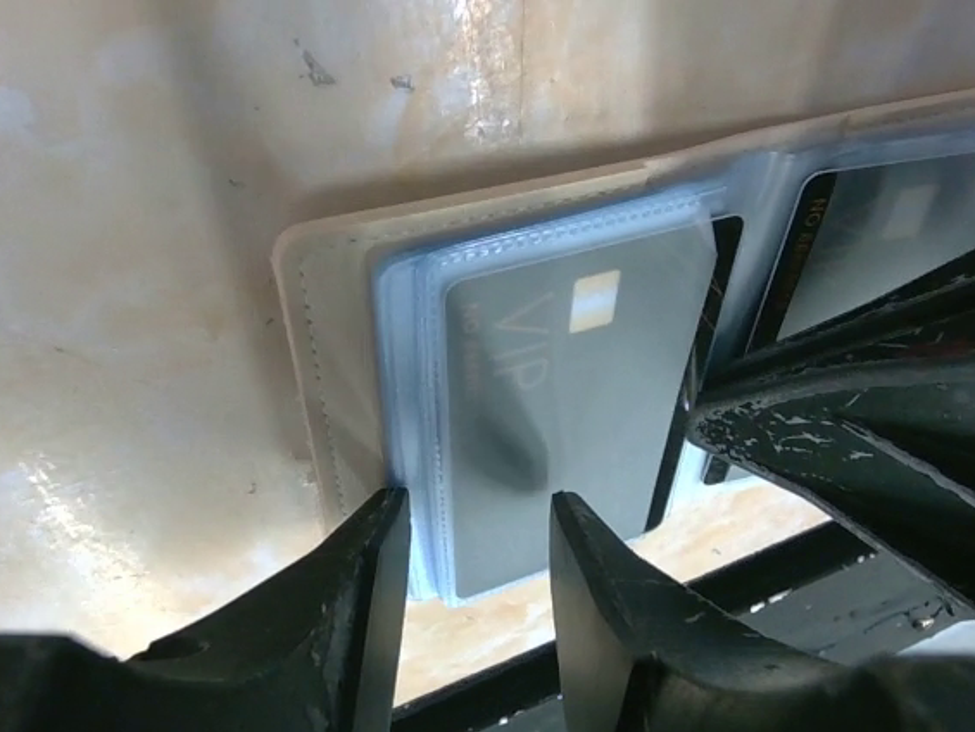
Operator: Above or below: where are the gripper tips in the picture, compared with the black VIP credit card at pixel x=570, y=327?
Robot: Below
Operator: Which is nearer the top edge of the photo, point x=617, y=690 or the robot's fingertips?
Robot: The robot's fingertips
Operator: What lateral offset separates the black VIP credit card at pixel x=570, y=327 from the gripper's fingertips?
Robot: Right 17 millimeters
